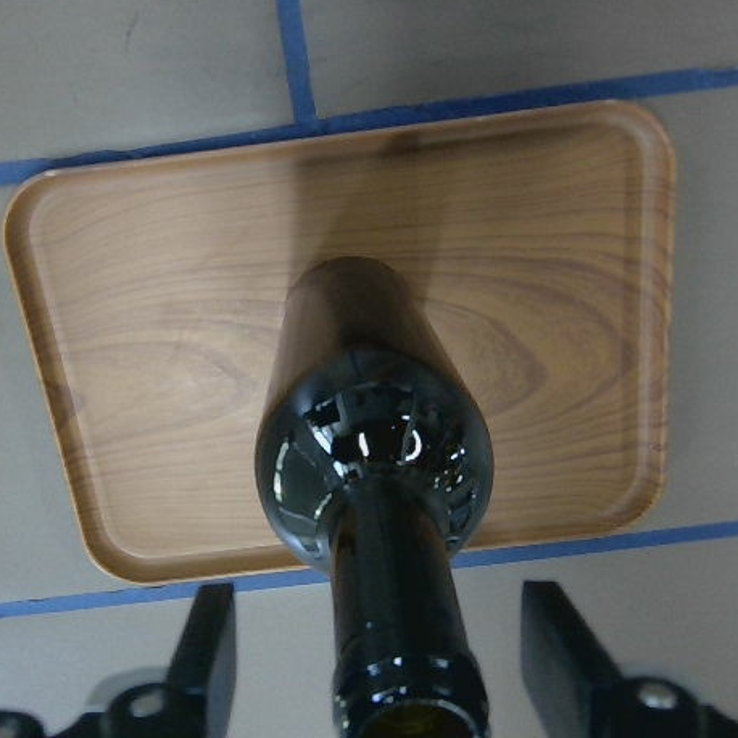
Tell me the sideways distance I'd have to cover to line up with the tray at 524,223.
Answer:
right 8.4 cm
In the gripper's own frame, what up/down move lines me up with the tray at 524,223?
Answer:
up 9.7 cm
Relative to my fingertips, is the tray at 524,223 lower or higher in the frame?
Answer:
higher
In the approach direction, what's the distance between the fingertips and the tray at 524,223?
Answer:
20.8 cm
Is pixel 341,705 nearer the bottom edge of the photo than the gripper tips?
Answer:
yes
